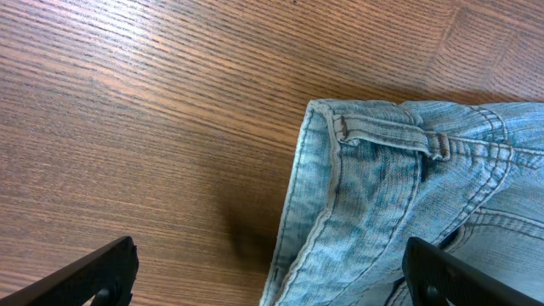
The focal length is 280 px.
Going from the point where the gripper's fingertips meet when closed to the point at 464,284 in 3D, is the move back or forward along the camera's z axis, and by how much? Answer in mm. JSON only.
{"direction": "back", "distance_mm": 29}

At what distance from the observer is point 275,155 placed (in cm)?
15.7

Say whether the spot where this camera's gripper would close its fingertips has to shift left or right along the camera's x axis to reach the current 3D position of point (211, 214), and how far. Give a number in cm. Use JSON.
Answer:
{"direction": "left", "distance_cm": 3.6}

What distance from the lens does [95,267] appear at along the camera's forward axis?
0.242ft

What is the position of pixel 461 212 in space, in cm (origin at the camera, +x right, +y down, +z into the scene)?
(10.3, 3.2, 14.9)

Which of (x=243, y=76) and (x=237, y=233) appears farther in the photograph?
(x=237, y=233)

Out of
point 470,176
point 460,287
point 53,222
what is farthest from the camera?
point 53,222

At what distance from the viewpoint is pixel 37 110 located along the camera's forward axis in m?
0.14

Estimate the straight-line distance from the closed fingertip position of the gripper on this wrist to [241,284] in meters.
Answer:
0.11

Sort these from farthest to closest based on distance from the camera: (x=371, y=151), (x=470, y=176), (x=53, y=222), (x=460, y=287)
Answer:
(x=53, y=222)
(x=470, y=176)
(x=371, y=151)
(x=460, y=287)

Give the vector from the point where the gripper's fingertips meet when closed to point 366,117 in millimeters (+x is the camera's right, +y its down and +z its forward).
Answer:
(41, -49, 22)

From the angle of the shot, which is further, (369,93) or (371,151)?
(369,93)

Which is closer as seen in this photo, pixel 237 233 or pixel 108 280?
pixel 108 280

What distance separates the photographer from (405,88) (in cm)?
15.2

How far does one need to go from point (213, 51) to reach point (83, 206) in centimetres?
11.4

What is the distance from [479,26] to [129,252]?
7.61 inches

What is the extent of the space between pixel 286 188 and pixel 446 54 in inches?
4.50

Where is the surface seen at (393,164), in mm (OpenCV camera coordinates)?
(51, 5, 116)

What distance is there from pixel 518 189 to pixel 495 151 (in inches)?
1.90

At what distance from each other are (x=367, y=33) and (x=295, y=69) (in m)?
0.04

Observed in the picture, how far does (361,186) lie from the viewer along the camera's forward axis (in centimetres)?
11.5

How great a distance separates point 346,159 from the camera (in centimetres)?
11.2

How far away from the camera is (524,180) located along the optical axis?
16.3cm

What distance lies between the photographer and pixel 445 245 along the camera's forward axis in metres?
0.17

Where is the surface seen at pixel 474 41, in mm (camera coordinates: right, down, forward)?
(108, -60, 146)

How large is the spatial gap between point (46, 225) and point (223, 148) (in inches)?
4.44

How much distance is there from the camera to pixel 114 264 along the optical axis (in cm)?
8.2
